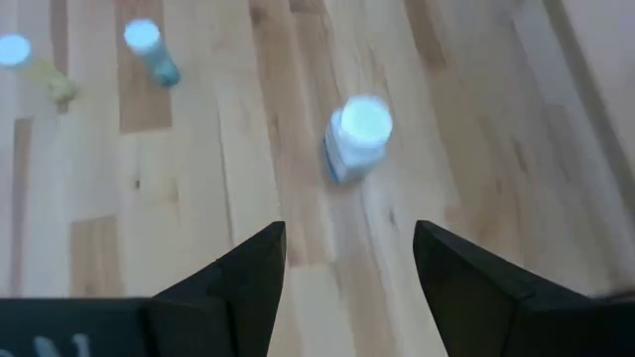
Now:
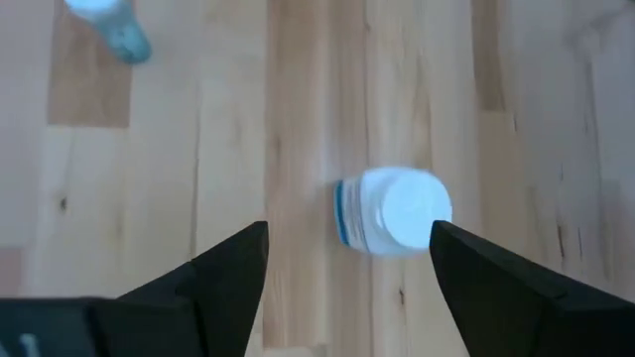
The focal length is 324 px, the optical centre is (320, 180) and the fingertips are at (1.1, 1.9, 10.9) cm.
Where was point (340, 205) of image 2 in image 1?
[327, 151]
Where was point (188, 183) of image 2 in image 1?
[217, 159]
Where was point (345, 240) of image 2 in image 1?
[335, 175]
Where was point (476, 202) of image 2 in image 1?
[439, 137]
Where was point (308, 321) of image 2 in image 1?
[320, 243]
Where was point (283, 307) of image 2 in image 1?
[300, 235]
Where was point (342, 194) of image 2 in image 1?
[326, 144]
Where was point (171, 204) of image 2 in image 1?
[207, 175]
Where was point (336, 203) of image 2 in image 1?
[325, 153]
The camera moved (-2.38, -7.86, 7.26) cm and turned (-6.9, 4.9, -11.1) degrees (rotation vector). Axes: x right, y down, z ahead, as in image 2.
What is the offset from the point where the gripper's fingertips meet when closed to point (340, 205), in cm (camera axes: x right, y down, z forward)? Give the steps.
In image 1: (327, 151)
Lens distortion: small
With the camera's turn undone = (327, 151) rotated by (6.9, -4.9, 11.1) degrees = (309, 110)
Disparity in y = 110 − 205 = -95 px
Pixels from centre = 110 − 180 = -70 px
Depth = (focal length × move down − pixels from centre × move ahead) ÷ disparity = (324 × (-7.86) − (-70) × 7.26) ÷ (-95) = (-2546.64 − (-508.2)) ÷ (-95) = -2038.44 ÷ (-95) = 21.5 cm
Right of the camera = (x − centre x) × depth ÷ focal length = (340 − 320) × 21.5 ÷ 324 = 1.3 cm
Down from the camera = (y − centre y) × depth ÷ focal length = (205 − 180) × 21.5 ÷ 324 = 1.7 cm
From the fingertips = (right, down, depth) − fingertips = (1.3, 1.7, 21.5) − (1.1, 1.9, 10.9) = (0.2, -0.2, 10.6) cm
Between the fingers? no
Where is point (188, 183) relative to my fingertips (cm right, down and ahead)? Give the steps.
In image 1: (217, 159)
Lens distortion: small
With the camera's turn undone = (217, 159) rotated by (6.9, -4.9, 11.1) degrees = (194, 95)
Disparity in y = 95 − 183 = -88 px
Pixels from centre = 95 − 180 = -85 px
Depth = (focal length × move down − pixels from centre × move ahead) ÷ disparity = (324 × (-7.86) − (-85) × 7.26) ÷ (-88) = (-2546.64 − (-617.1)) ÷ (-88) = -1929.54 ÷ (-88) = 21.9 cm
Right of the camera = (x − centre x) × depth ÷ focal length = (188 − 320) × 21.9 ÷ 324 = -8.9 cm
Down from the camera = (y − centre y) × depth ÷ focal length = (183 − 180) × 21.9 ÷ 324 = 0.2 cm
From the fingertips = (right, down, depth) − fingertips = (-8.9, 0.2, 21.9) − (1.1, 1.9, 10.9) = (-10.0, -1.7, 11.0) cm
Between the fingers? no
